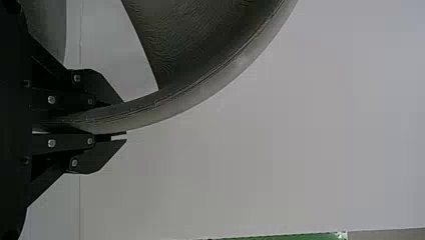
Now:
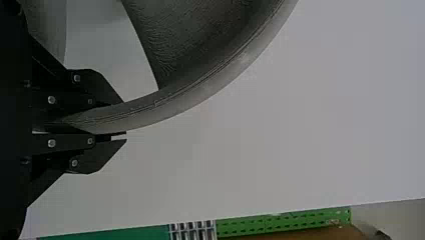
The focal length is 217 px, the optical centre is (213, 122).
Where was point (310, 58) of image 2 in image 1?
[323, 114]
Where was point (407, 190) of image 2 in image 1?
[398, 220]
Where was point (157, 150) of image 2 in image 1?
[206, 177]
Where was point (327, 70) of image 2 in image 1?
[335, 123]
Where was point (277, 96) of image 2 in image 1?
[298, 141]
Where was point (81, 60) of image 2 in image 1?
hidden
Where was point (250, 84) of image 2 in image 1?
[278, 131]
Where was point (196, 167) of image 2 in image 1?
[235, 192]
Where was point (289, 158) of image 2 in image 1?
[306, 189]
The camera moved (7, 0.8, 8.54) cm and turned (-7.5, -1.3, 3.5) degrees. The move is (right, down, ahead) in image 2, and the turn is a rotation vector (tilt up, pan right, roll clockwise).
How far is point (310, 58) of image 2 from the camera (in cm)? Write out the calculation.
In image 1: (323, 114)
Lens distortion: small
Without the rotation = (323, 114) rotated by (7.5, 1.3, -3.5) degrees = (329, 78)
Shift in y = 78 - 58 = 20 px
Pixels from centre = 78 - 122 = -44 px
Depth = (focal length * move down - pixels from centre * move ahead) / shift = (217 * 0.8 - (-44) * 8.54) / 20 = (173.6 - (-375.76)) / 20 = 549.36 / 20 = 27.5 cm
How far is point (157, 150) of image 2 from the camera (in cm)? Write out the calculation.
In image 1: (206, 177)
Lens distortion: small
Without the rotation = (206, 177) rotated by (7.5, 1.3, -3.5) degrees = (213, 148)
Shift in x = 213 - 157 = 56 px
Pixels from centre = 213 - 213 = 0 px
Depth = (focal length * move right - pixels from centre * move ahead) / shift = (217 * 7 - 0 * 8.54) / 56 = (1519 - 0) / 56 = 1519 / 56 = 27.1 cm
